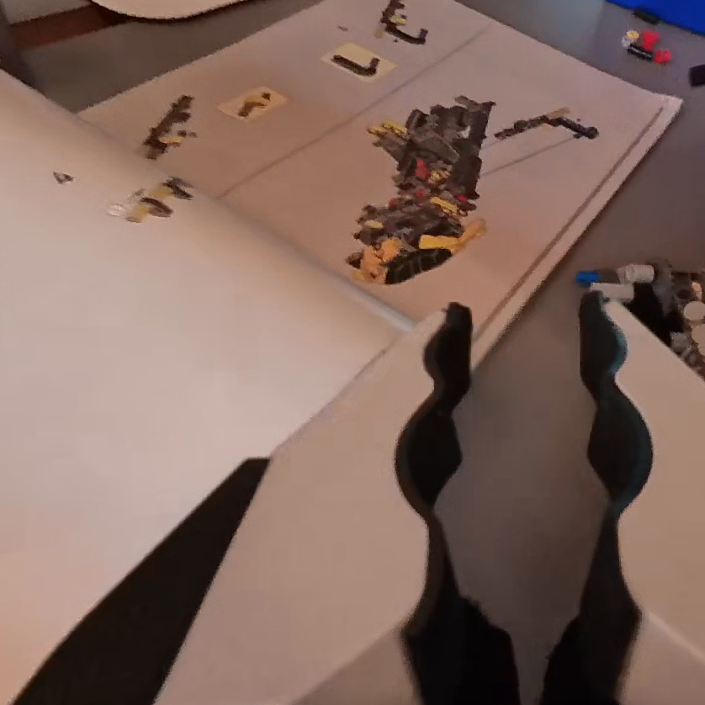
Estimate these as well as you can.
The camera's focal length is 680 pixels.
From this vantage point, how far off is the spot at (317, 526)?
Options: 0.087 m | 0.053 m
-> 0.087 m
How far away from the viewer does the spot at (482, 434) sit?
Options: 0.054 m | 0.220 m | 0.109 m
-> 0.220 m
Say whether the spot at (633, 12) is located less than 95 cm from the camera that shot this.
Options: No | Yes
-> Yes
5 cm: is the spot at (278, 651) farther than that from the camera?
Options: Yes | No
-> Yes
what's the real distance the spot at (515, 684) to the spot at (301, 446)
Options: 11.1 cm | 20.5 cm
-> 11.1 cm
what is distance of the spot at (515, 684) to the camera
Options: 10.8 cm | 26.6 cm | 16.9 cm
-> 16.9 cm
